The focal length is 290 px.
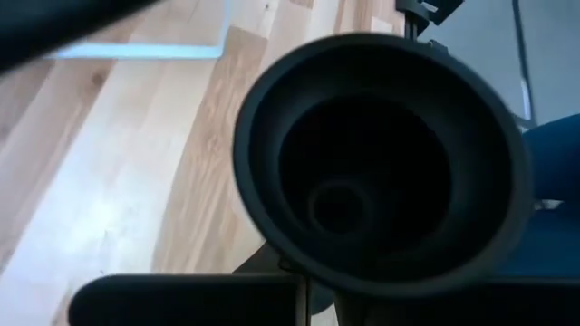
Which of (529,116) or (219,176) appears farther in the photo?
(529,116)

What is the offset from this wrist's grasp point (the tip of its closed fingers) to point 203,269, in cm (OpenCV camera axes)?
(-8.8, 7.3, 14.9)

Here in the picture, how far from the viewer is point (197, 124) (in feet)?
0.98

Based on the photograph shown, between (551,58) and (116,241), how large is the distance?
3.13 m

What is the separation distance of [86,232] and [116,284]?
0.838 feet

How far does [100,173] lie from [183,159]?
0.07 m

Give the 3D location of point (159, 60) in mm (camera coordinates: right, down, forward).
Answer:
(-141, -112, 309)

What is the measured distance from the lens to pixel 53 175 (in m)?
0.24

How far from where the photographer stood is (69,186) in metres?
0.24

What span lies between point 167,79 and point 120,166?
0.10 m

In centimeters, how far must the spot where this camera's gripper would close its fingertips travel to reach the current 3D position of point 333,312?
21.8

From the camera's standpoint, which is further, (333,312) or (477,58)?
(477,58)

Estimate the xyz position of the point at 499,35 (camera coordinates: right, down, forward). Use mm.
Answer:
(1545, -967, 2161)

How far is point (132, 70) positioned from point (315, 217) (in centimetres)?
28.7

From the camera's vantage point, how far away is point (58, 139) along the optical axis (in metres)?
0.25

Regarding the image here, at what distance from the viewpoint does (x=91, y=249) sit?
236 millimetres

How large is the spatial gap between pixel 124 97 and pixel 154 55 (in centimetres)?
5.8

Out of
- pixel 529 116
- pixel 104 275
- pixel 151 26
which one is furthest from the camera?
pixel 529 116

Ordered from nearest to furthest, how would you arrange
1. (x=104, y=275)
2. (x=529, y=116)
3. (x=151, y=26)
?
(x=104, y=275) < (x=151, y=26) < (x=529, y=116)

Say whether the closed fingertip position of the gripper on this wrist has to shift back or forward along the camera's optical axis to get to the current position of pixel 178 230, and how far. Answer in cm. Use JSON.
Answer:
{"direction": "forward", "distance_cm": 15.3}

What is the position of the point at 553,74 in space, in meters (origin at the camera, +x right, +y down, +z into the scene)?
(1.994, -0.695, 2.220)

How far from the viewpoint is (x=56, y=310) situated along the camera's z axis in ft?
0.71

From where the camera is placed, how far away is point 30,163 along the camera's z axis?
24.1 centimetres

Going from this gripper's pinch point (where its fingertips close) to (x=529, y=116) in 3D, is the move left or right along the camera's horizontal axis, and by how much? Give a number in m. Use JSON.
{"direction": "right", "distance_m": 1.572}

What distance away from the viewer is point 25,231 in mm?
226

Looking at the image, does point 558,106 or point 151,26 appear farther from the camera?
point 558,106

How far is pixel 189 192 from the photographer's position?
0.28 meters
